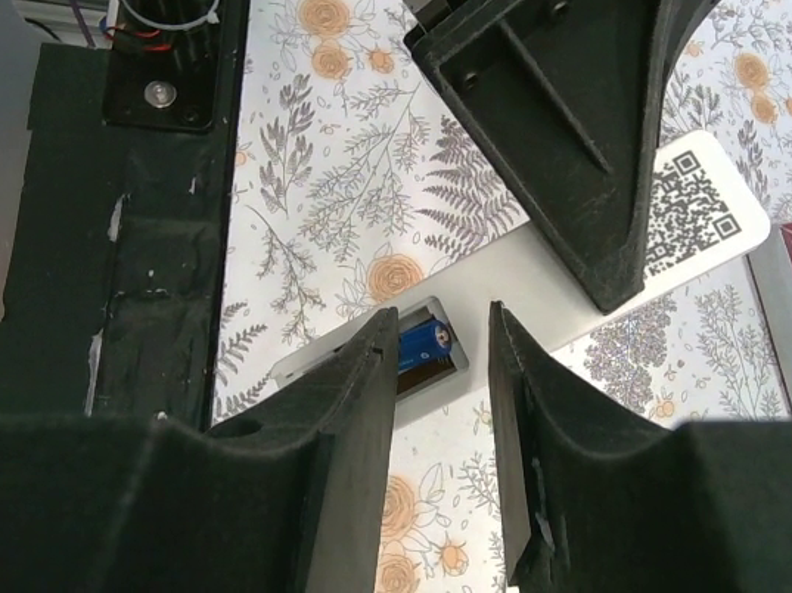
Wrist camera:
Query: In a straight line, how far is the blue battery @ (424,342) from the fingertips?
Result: I'd put it at 1.6 centimetres.
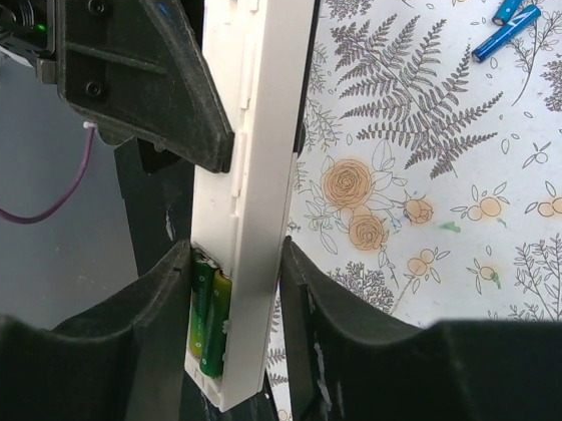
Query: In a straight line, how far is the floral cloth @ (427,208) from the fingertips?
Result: I'd put it at 18.3 centimetres.
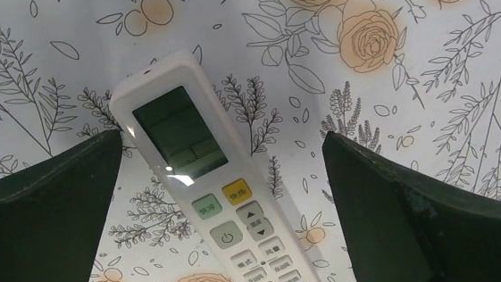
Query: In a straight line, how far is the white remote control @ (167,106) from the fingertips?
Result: I'd put it at 3.3 centimetres.
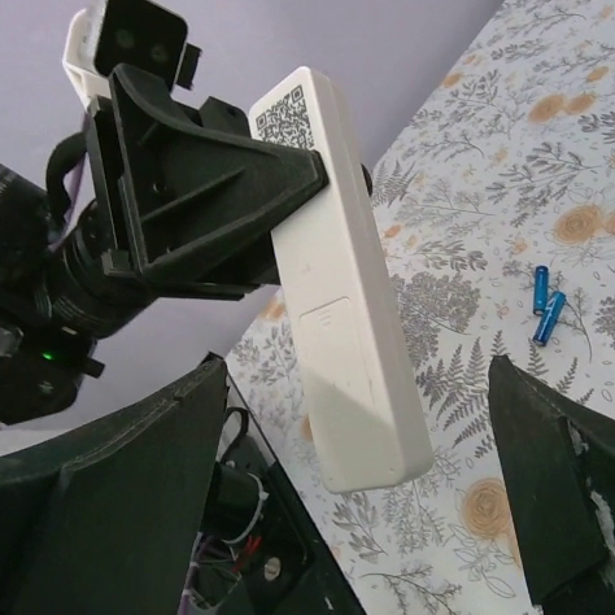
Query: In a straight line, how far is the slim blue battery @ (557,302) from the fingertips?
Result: I'd put it at 27.7 centimetres.
